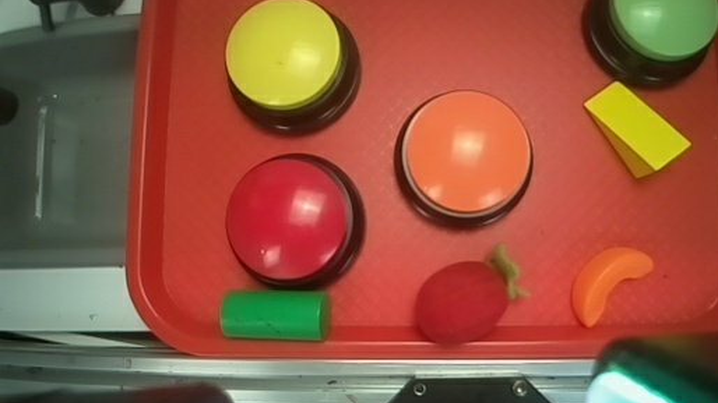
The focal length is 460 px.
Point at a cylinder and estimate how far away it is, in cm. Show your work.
Pixel: (275, 314)
Edge pixels: (220, 315), (328, 315)
Size in pixels = 328 − 220 = 108 px
Real size ≈ 6.4 cm
Depth = focal length × real size / size in pixels = 460 × 6.4 / 108 = 27.3 cm
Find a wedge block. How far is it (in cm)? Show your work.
Pixel: (636, 127)
Edge pixels: (611, 144), (656, 111)
Size in pixels = √((656 − 611)² + (144 − 111)²) = 56 px
Real size ≈ 3.5 cm
Depth = focal length × real size / size in pixels = 460 × 3.5 / 56 = 28.8 cm
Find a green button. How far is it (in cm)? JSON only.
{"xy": [665, 6], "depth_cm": 27.0}
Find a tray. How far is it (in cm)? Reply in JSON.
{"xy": [155, 116], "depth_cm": 28.7}
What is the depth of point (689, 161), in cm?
29.9
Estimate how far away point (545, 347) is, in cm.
28.2
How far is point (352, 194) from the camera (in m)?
0.275
